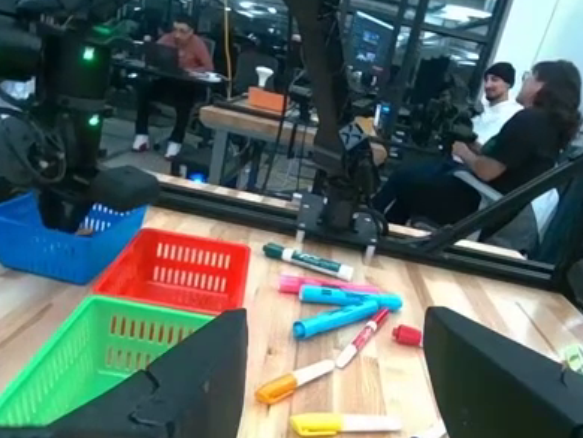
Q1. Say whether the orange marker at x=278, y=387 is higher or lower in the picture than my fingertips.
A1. lower

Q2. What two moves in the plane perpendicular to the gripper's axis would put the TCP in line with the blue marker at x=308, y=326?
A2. 0.1 centimeters to the right and 17.4 centimeters down

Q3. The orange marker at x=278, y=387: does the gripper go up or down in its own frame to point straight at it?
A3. down

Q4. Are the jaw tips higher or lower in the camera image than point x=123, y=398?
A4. higher

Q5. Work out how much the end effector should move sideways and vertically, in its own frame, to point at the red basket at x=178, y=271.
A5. 13.5 centimeters to the left and 14.1 centimeters down

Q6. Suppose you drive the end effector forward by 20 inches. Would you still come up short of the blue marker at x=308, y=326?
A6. nope

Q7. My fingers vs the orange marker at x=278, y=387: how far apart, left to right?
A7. 2.5 centimeters to the left

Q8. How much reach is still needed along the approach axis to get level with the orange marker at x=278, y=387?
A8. 22.2 centimeters

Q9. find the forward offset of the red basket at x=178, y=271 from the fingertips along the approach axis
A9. 37.4 centimeters

